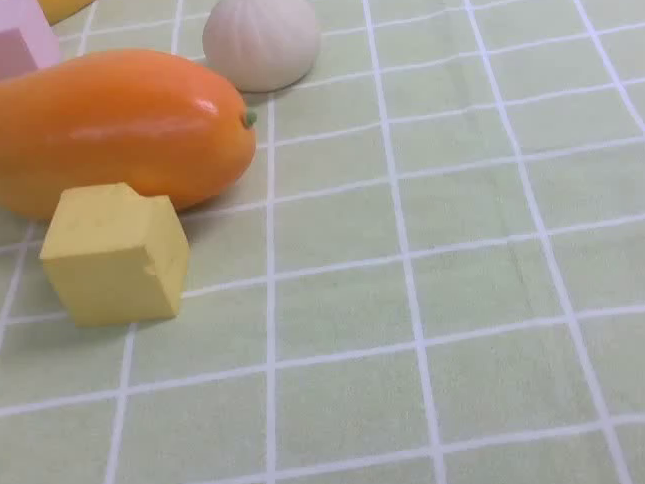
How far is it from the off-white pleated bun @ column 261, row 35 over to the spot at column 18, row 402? 7.1 inches
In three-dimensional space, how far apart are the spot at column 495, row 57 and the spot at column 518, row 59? 0.4 inches
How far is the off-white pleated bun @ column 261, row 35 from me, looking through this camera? 15.4 inches
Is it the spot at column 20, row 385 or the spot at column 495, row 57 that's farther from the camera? the spot at column 495, row 57
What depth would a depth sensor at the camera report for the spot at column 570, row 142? 13.9 inches
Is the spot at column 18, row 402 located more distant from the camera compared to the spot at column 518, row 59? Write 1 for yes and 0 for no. 0
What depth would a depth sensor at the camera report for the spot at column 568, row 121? 14.2 inches
